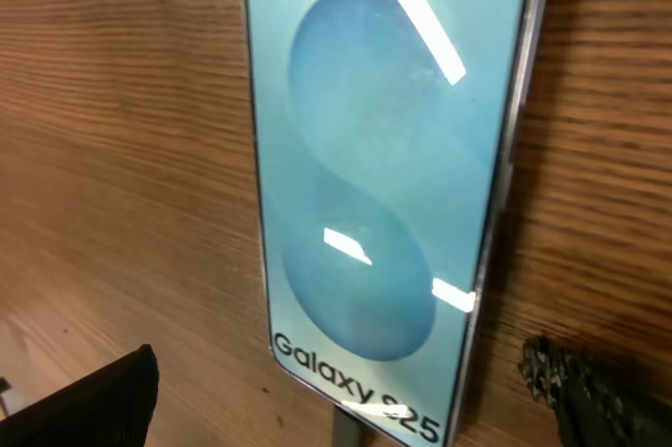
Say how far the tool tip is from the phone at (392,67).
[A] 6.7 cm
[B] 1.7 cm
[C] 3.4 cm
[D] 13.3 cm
[A] 6.7 cm

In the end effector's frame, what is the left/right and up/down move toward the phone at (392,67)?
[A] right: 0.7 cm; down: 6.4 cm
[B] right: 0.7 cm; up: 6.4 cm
[B] right: 0.7 cm; up: 6.4 cm

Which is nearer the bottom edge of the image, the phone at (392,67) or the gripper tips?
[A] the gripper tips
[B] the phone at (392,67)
[A] the gripper tips

